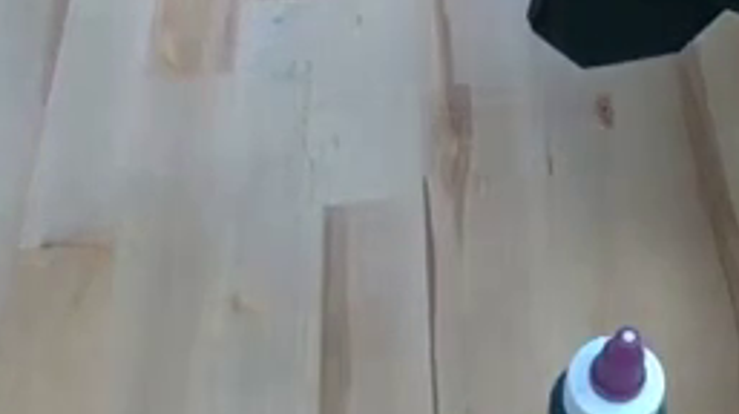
Q: The spot at pixel (521,254) closer than the spot at pixel (323,76)? (Y/N)
A: Y
Q: Find the distance between the spot at pixel (320,182) and the camera. (in mm) Just the number.
A: 421
Q: Let me know the depth of the spot at pixel (73,334). (in mm) Just the number.
A: 390
Q: So is the spot at pixel (473,171) further from the camera than 620 millimetres, would you say? (Y/N)
A: N
Q: I'd like the distance from the camera to the spot at pixel (395,291). (in mm) Just the number.
A: 384
